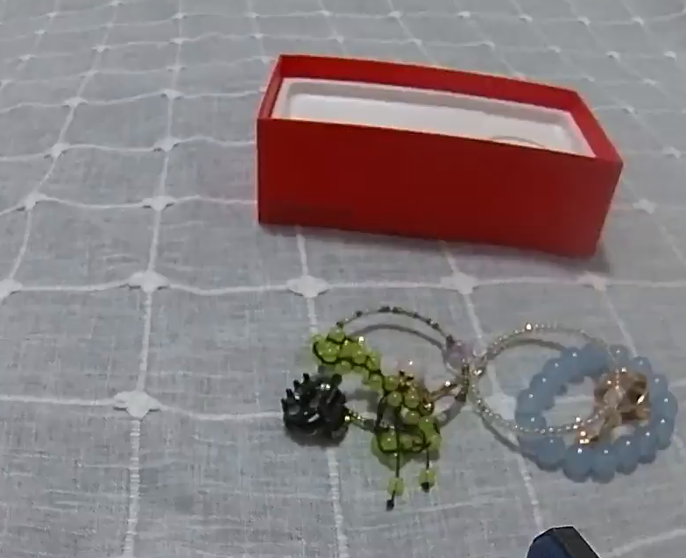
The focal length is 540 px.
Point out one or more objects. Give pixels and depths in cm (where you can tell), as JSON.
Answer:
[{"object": "green bead bracelet", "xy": [386, 401]}, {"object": "open red box", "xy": [434, 173], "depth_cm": 30.0}, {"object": "blue bead bracelet", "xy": [597, 457]}]

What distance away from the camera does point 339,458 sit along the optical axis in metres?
0.221

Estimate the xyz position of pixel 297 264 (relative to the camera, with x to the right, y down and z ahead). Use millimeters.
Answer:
(-21, -7, 299)

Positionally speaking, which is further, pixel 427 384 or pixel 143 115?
pixel 143 115

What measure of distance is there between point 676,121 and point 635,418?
0.347 metres

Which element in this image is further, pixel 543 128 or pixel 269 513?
pixel 543 128

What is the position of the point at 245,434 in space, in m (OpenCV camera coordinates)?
(-0.034, 0.056, 0.224)

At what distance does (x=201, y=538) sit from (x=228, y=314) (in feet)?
0.349

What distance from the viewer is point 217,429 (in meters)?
0.225

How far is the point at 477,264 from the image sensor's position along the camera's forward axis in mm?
311

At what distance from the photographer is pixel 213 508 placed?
19.9cm

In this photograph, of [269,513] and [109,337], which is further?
[109,337]

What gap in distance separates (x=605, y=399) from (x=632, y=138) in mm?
275

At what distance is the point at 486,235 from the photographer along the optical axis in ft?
1.049

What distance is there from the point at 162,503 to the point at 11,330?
113 mm

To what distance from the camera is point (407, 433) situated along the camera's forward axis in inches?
8.94

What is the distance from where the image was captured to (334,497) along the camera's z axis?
0.208 meters

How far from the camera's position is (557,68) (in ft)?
1.816
